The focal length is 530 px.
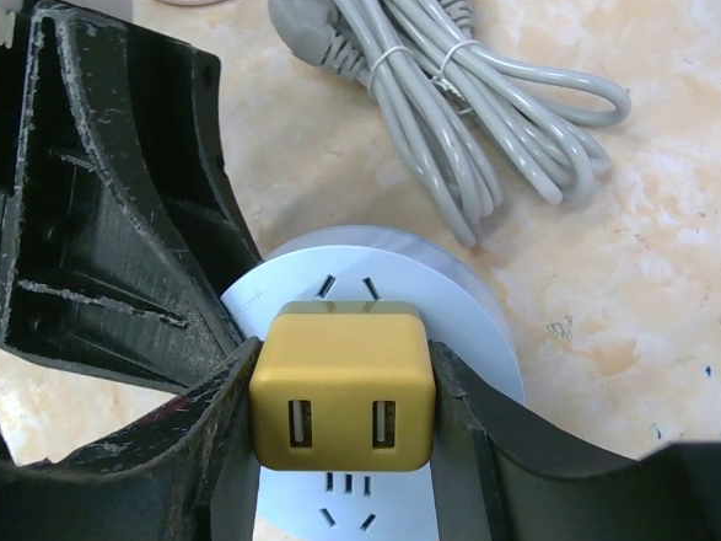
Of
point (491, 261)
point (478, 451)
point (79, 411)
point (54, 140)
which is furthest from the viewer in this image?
point (79, 411)

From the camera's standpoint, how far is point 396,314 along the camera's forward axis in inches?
5.56

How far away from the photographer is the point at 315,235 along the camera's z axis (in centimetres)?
16.3

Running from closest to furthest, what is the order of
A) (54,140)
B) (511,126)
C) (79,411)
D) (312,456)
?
1. (312,456)
2. (54,140)
3. (511,126)
4. (79,411)

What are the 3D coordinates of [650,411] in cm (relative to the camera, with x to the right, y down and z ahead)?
(12.4, 6.0, 22.3)

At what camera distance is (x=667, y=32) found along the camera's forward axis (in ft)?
0.84

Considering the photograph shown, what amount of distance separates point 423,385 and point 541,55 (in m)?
0.22

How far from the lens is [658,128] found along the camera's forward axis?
24.8 centimetres

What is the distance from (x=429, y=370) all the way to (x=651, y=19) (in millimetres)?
243

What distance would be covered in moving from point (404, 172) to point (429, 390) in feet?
0.57

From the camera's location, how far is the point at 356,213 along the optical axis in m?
0.27

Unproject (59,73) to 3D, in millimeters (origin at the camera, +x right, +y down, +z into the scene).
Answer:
(-78, -51, 138)

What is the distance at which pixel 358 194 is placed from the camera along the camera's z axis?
27.0cm

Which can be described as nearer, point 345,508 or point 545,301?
point 345,508

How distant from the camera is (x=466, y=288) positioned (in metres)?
0.15

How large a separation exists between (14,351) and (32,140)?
6.3cm

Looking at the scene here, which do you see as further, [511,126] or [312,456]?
[511,126]

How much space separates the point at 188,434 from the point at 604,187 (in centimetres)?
22.7

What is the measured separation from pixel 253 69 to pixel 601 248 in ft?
0.68

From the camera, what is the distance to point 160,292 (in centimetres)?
15.6

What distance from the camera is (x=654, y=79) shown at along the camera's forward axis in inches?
9.97

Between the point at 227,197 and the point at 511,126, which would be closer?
the point at 227,197

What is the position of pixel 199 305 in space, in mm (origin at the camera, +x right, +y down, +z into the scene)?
(-47, 10, 156)
